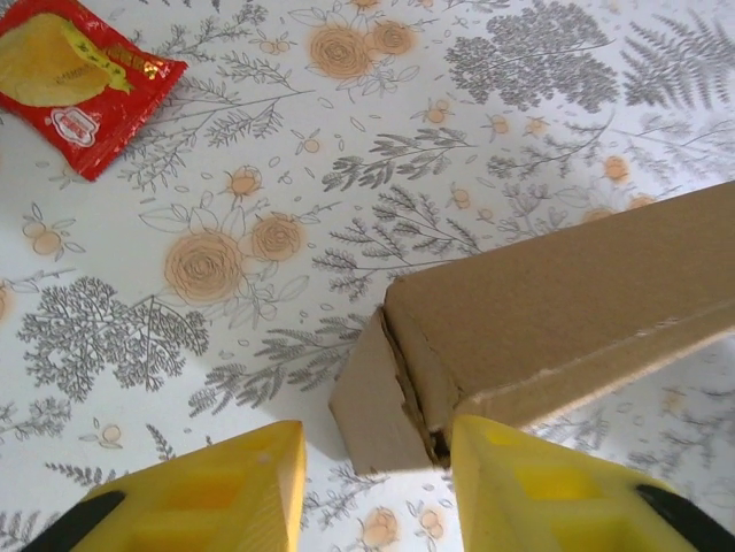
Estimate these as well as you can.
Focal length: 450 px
Estimate the position of the red-yellow packet with respect to the gripper's fingertips: three numbers x, y, z in cm, camera axes x right, y up, z forward.
Answer:
(-16.2, 14.2, 14.5)
